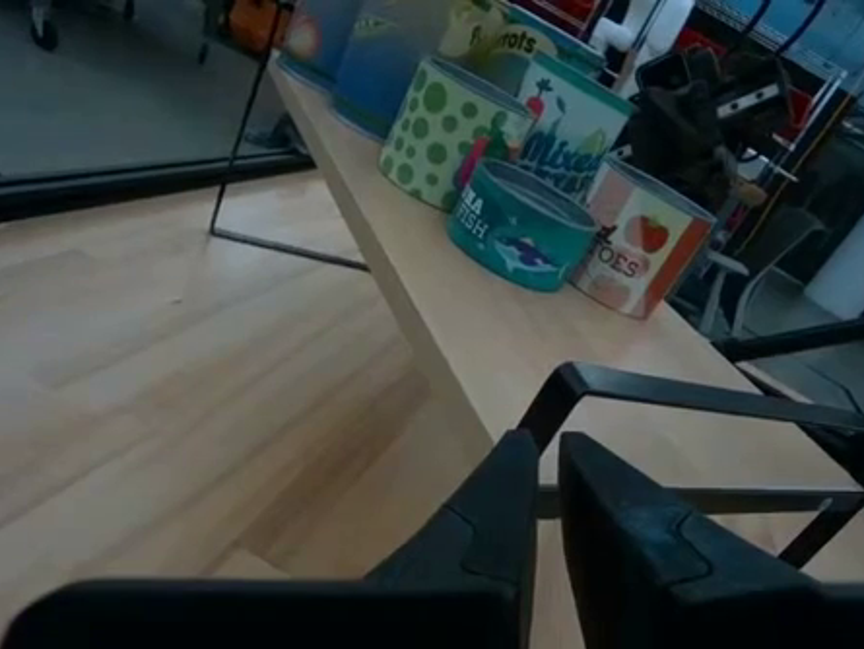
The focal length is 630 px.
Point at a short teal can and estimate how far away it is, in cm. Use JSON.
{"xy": [521, 230], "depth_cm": 25.9}
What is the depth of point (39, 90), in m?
2.56
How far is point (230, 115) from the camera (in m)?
3.41
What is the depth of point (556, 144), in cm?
33.1
